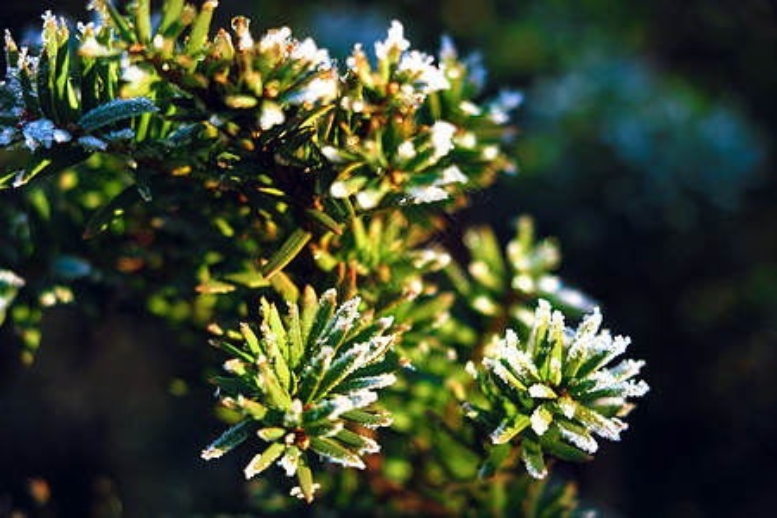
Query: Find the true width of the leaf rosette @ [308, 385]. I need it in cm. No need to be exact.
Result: About 4 centimetres across.
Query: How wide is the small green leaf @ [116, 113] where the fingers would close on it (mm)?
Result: Probably around 5 millimetres.
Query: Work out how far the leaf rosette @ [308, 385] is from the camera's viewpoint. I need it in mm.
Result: Depth: 202 millimetres.
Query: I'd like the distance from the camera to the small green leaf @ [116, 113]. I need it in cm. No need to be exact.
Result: I'd estimate 20 centimetres.
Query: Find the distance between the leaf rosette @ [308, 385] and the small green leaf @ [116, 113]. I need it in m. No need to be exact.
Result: About 0.08 metres, straight-line.
